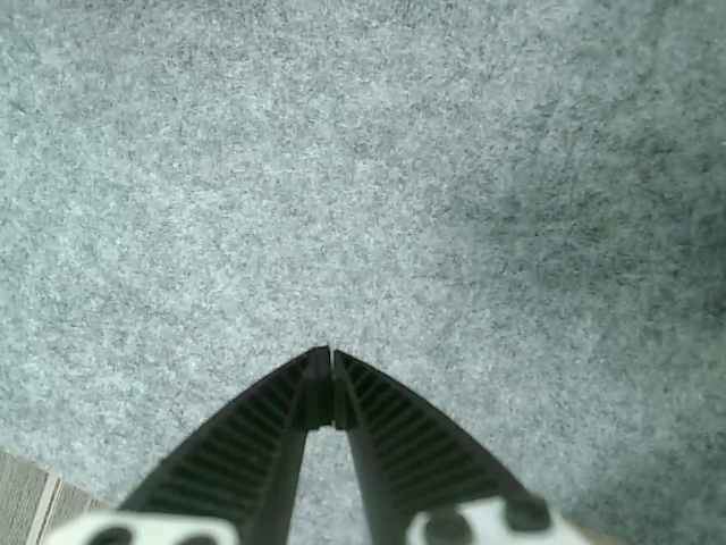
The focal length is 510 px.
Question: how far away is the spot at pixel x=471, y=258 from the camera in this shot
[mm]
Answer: 206 mm

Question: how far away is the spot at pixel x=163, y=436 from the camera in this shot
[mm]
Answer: 238 mm

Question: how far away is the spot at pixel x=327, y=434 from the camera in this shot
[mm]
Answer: 226 mm

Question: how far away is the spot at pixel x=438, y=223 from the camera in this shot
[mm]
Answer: 206 mm

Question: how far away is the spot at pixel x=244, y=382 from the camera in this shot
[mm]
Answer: 229 mm

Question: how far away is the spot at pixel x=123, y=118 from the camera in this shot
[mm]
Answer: 220 mm

